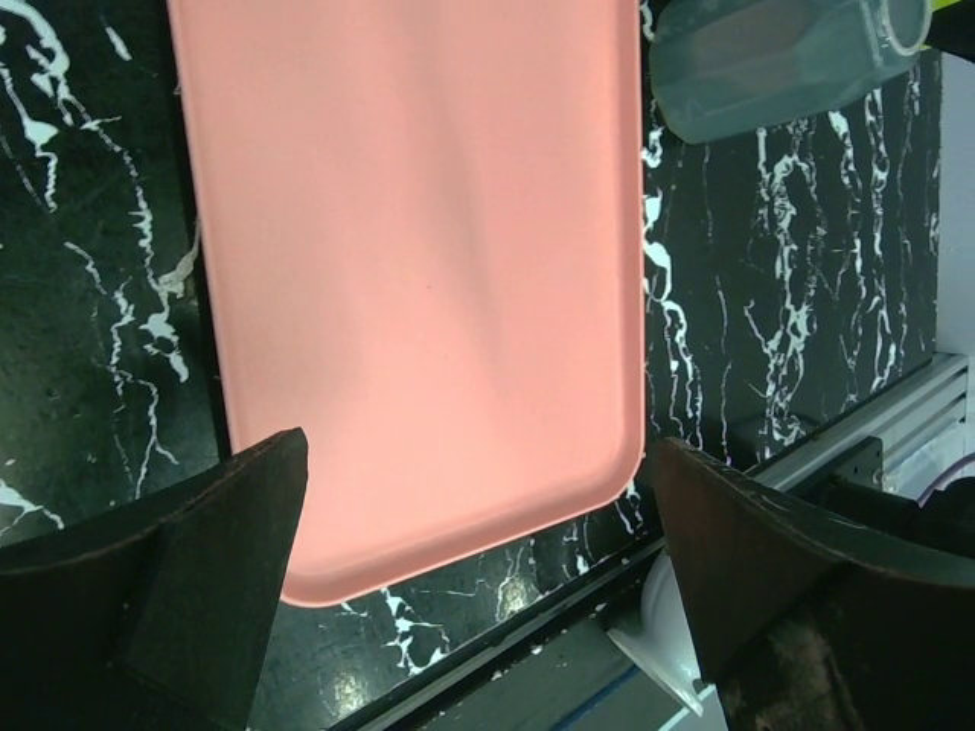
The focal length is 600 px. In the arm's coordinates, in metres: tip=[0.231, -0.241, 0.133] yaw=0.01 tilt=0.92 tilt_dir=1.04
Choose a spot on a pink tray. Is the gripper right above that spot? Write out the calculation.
Pink tray: at (418, 166)
Spot straight below the gripper: (323, 387)
Gap right in the picture ≈ 0.043 m
Gap up in the picture ≈ 0.096 m
Picture right, in the arm's axes = (cos(yaw), sin(yaw)) = (cos(0.01), sin(0.01)) = (1.000, 0.010)
Picture up, in the arm's axes = (-sin(yaw), cos(yaw)) = (-0.010, 1.000)
Move = gap right × picture right + gap up × picture up = 0.043 × (1.000, 0.010) + 0.096 × (-0.010, 1.000) = (0.042, 0.096) m
Target = tip + move = (0.231, -0.241) + (0.042, 0.096) = (0.273, -0.145) m
Length of the move = √(0.042² + 0.096²) = 0.105 m
Lined up (within 0.02 m)? 0.105 ≥ 0.02, so no
